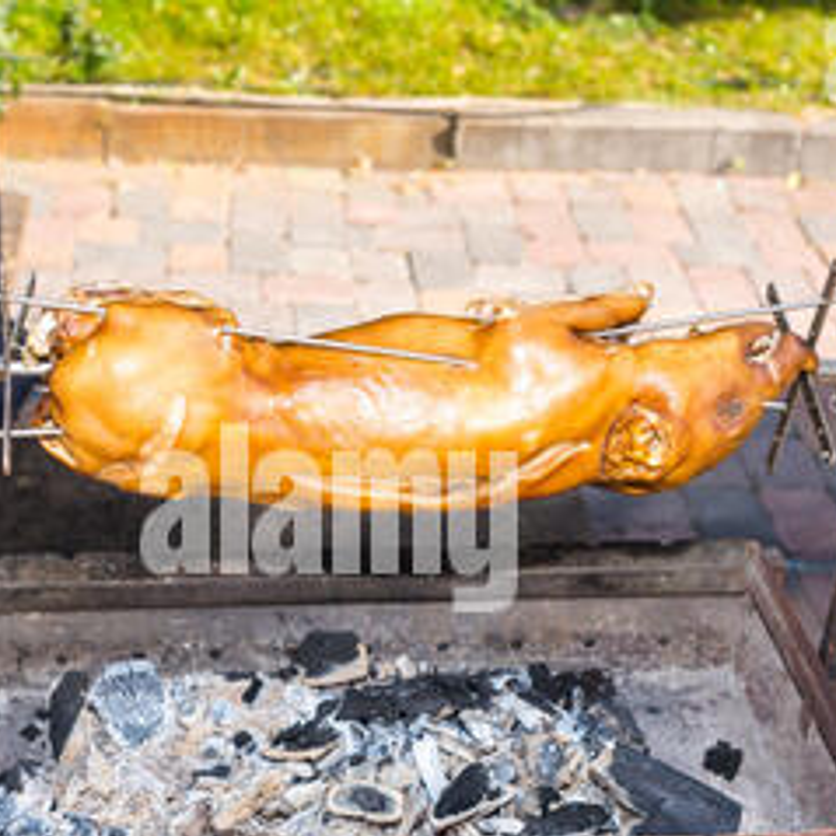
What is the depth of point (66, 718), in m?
2.569
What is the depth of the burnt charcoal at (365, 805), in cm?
244.3
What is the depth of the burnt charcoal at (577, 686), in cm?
271.5
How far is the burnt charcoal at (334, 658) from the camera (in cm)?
267.8
